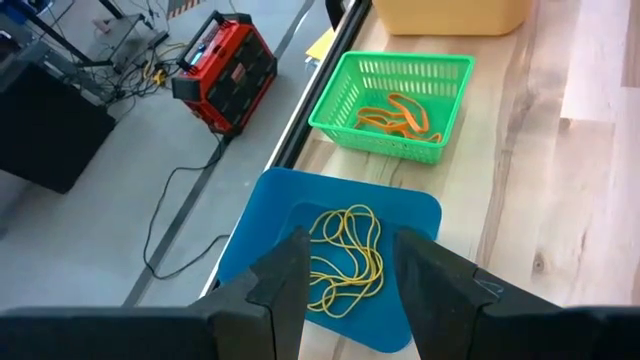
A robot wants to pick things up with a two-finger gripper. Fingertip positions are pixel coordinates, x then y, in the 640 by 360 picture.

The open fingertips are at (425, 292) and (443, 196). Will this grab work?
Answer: No

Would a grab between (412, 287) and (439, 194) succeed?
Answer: No

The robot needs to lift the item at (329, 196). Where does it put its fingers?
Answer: [[306, 251], [337, 174]]

